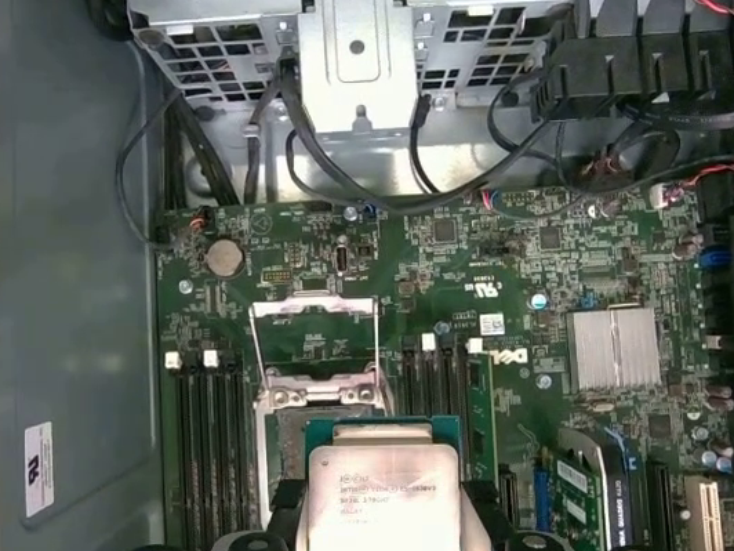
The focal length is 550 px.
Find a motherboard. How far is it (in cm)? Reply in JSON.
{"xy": [556, 333], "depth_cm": 30.0}
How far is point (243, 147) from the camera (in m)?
0.328
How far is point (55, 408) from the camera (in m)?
0.205
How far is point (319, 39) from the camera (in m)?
0.229
